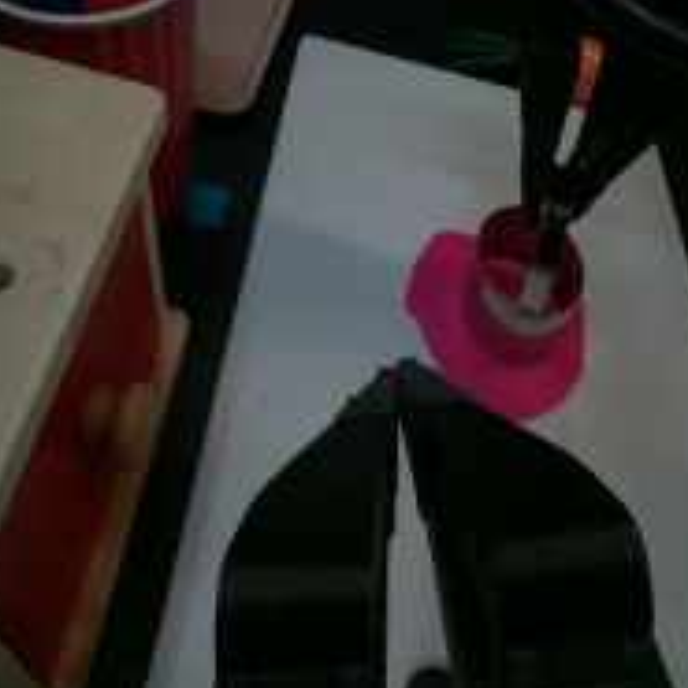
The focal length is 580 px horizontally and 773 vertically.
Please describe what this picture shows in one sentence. Two black robotic grippers are positioned over a white board, where the farther one holds a round metal cutter on flattened pink dough, beside a red and light wooden box with a round knob.
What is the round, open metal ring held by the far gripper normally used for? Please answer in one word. Cutting
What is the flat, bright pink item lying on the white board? A piece of flattened dough
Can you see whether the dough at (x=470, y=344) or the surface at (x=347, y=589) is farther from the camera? The dough at (x=470, y=344).
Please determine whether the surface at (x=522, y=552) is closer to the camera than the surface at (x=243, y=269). Yes.
